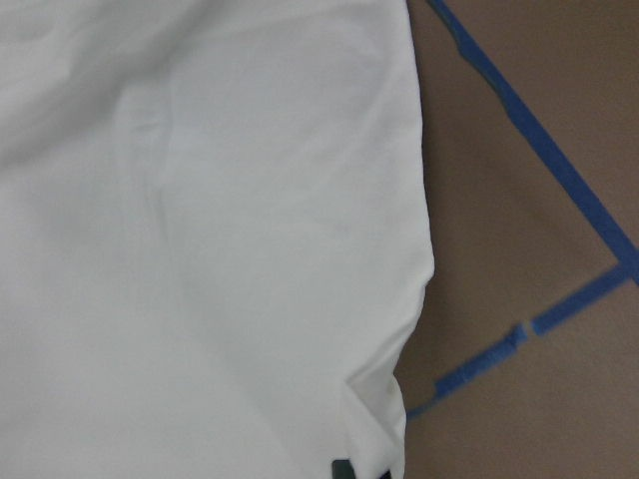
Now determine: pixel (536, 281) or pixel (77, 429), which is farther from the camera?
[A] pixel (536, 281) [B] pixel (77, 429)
B
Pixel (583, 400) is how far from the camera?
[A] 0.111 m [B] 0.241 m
B
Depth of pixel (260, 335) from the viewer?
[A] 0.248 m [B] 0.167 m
A
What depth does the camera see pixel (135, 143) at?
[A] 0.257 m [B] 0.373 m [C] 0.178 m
A
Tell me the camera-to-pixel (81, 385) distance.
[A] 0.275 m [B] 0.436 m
A
